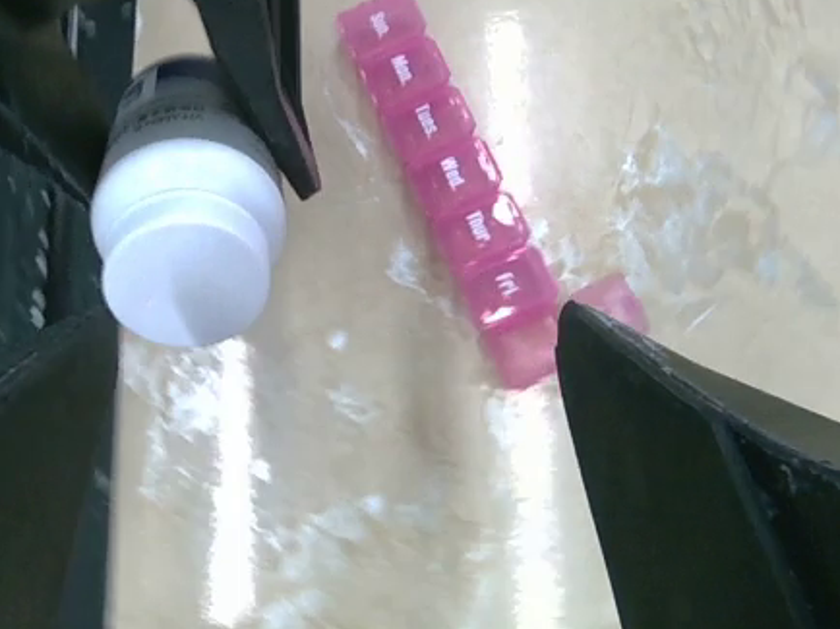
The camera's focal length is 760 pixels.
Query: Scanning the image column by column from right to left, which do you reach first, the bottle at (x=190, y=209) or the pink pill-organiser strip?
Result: The pink pill-organiser strip
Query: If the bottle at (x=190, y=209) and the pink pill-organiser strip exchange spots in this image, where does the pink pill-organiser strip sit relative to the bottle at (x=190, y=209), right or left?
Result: Left
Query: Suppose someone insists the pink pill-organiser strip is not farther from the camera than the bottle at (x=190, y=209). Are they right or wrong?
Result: Wrong
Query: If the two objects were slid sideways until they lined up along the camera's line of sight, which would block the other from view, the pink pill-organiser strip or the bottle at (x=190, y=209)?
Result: The bottle
